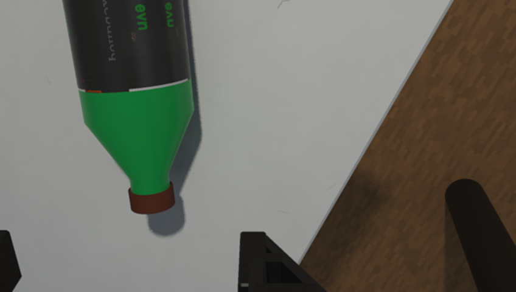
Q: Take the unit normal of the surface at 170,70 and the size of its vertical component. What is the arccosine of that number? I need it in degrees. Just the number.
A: 64
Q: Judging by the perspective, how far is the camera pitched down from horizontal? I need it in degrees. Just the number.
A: 68
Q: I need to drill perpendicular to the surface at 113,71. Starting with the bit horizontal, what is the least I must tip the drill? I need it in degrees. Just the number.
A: 83
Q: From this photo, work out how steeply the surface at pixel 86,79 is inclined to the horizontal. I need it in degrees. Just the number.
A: 24
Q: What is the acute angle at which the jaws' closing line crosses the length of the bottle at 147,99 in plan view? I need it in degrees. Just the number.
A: 86
